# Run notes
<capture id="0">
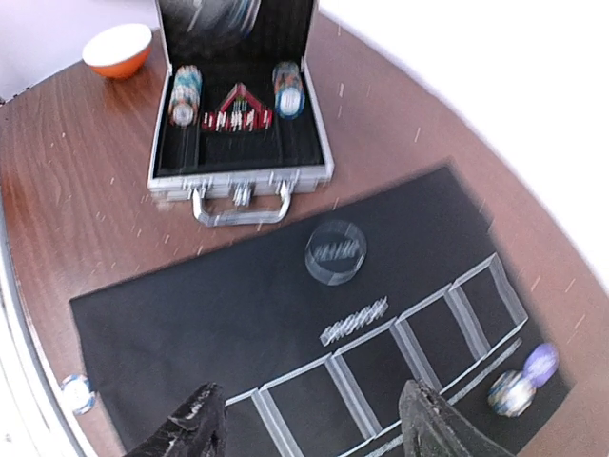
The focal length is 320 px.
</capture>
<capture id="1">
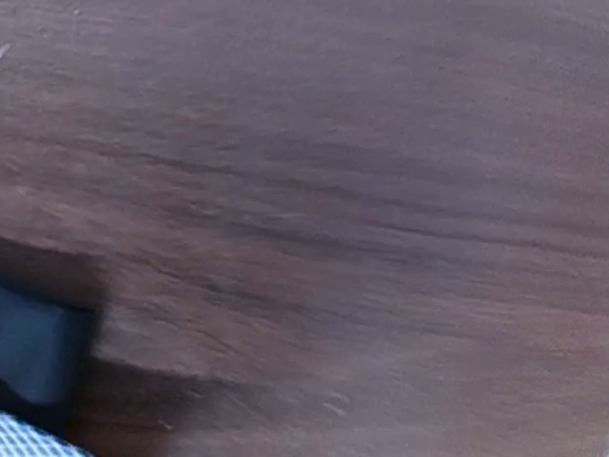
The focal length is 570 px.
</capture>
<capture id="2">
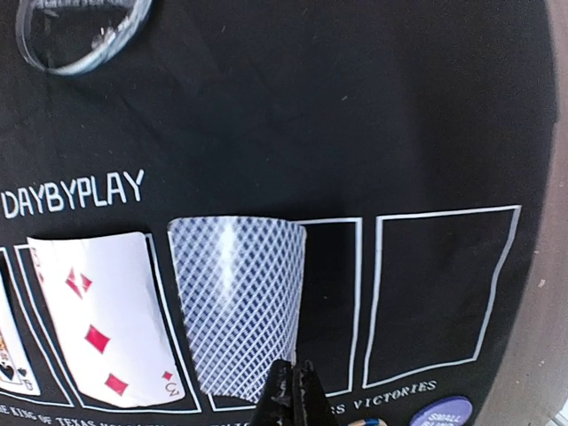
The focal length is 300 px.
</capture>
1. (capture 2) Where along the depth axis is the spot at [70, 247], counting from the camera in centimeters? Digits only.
9.4
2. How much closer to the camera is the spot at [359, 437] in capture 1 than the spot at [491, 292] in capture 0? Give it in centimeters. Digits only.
18.5
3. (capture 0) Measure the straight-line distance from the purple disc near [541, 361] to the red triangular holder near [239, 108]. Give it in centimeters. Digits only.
51.3
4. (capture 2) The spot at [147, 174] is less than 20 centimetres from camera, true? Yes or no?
yes
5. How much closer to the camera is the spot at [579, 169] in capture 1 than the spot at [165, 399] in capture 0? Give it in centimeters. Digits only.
7.4
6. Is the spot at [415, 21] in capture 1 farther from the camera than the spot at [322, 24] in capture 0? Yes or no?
no
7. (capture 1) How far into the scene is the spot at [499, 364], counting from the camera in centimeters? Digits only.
16.7
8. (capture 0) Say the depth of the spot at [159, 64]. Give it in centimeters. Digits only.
45.5
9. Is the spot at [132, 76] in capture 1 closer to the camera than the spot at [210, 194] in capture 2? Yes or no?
no
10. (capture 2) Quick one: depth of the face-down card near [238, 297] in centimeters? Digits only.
9.0
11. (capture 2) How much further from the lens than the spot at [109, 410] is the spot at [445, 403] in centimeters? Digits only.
3.0
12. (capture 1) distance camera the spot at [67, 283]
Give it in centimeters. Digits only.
14.4
